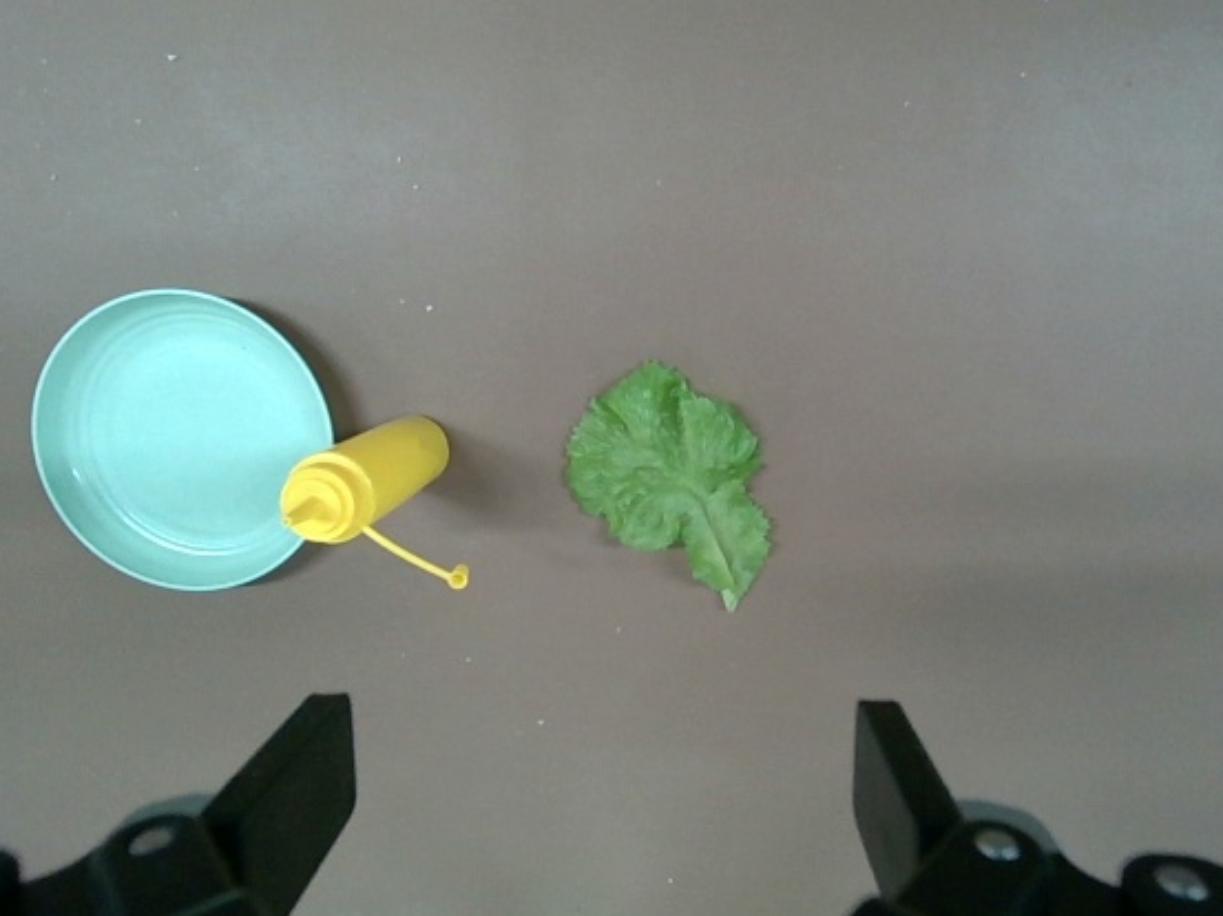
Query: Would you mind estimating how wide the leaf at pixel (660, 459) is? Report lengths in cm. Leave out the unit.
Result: 14.2
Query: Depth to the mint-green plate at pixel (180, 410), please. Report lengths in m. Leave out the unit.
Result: 0.566
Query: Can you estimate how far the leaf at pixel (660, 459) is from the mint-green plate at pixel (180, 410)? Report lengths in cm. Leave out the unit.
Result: 32.2
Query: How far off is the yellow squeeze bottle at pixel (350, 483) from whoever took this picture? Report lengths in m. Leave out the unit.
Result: 0.418
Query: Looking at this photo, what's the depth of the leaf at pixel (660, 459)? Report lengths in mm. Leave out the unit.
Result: 552
